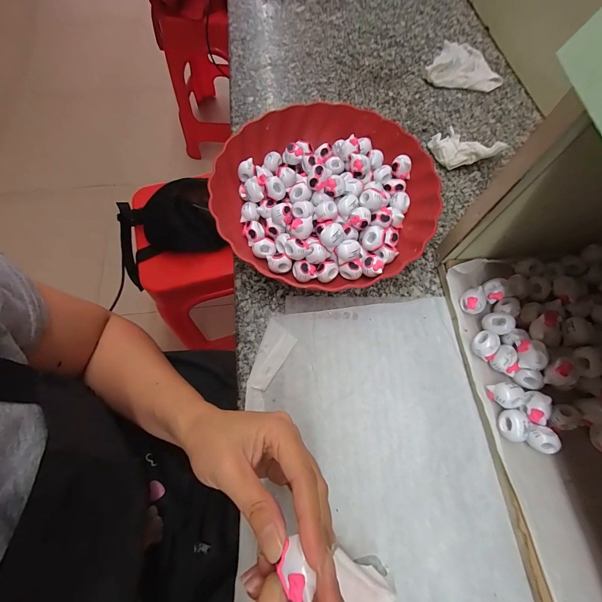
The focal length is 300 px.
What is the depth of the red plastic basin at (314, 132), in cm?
34.9
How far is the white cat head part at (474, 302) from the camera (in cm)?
29.6
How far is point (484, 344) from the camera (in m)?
0.270
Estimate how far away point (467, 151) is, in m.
0.368
